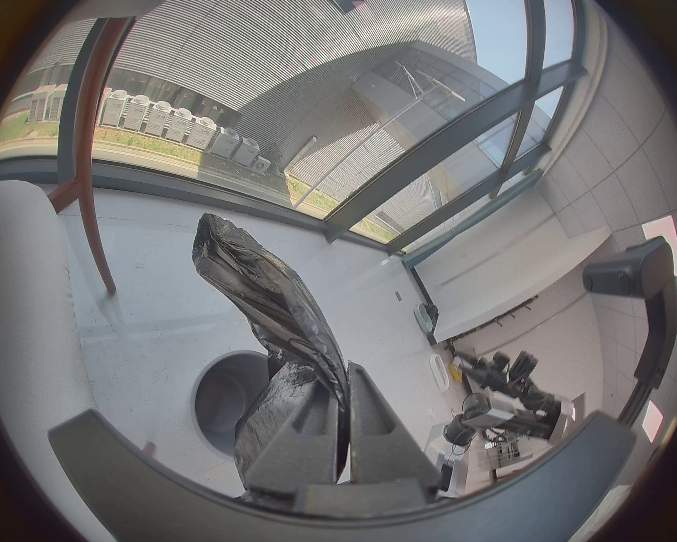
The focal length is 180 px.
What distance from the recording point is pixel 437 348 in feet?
8.04

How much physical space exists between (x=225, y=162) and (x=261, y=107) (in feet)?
0.92

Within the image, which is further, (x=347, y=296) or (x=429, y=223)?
(x=429, y=223)

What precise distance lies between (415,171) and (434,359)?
201.1 centimetres

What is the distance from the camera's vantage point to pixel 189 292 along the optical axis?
0.50 metres

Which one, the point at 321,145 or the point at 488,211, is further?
the point at 488,211

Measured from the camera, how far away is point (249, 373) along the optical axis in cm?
38.5

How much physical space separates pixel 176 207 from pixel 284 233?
0.59 metres

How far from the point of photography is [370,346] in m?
1.13

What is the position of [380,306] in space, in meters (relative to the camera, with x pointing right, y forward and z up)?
(0.367, 1.561, -0.300)

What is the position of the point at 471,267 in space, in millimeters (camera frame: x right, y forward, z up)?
(2427, 2885, 70)

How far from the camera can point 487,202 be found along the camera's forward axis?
2464mm

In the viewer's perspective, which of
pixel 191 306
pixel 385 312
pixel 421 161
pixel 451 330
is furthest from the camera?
pixel 451 330

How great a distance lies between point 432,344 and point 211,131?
287.0 centimetres

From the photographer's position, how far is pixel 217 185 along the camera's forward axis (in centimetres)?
70.9

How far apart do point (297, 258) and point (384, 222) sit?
4.198ft

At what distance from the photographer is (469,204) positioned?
80.11 inches

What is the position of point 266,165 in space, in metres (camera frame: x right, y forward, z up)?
(-0.341, 0.770, 0.504)

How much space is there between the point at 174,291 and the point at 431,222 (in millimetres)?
2671

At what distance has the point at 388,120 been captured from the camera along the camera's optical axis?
2.580 feet

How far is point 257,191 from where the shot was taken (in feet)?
2.87

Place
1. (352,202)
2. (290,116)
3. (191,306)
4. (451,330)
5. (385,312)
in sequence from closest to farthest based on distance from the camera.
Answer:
(191,306), (290,116), (352,202), (385,312), (451,330)

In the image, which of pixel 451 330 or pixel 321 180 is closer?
pixel 321 180
